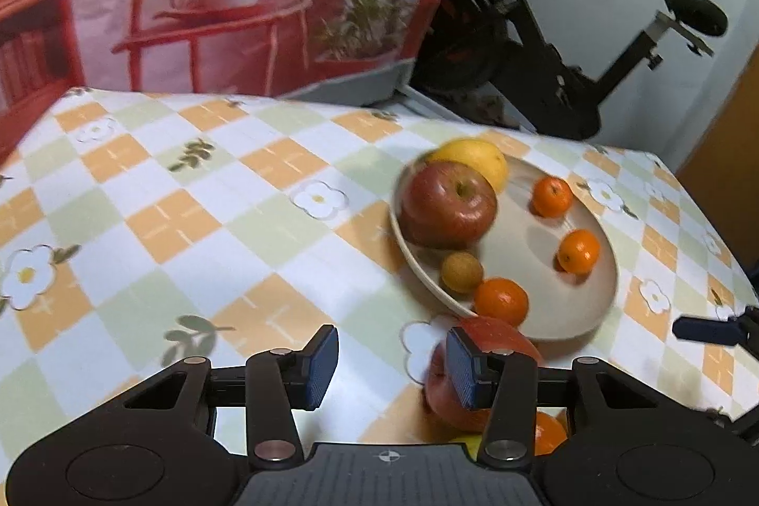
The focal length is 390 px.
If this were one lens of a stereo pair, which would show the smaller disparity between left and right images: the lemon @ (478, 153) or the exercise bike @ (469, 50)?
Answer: the exercise bike
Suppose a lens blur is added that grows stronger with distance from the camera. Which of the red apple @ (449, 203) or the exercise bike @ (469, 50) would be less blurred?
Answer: the red apple
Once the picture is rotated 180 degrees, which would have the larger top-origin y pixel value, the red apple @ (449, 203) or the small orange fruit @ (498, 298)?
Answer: the red apple
